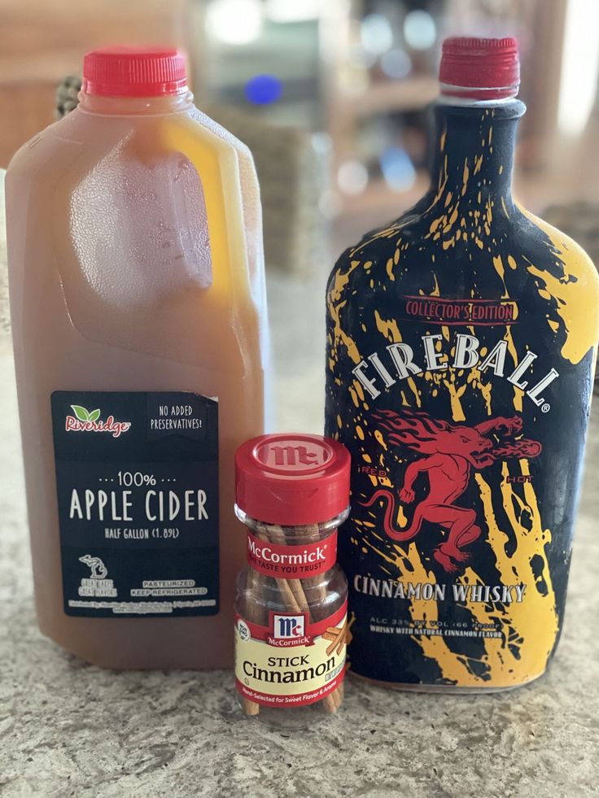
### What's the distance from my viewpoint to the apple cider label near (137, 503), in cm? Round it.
57

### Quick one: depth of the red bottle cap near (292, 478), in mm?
533

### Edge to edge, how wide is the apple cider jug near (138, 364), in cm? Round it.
10

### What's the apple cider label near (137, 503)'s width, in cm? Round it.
6

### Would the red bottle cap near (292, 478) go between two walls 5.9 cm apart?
Yes

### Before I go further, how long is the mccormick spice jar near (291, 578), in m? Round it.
0.11

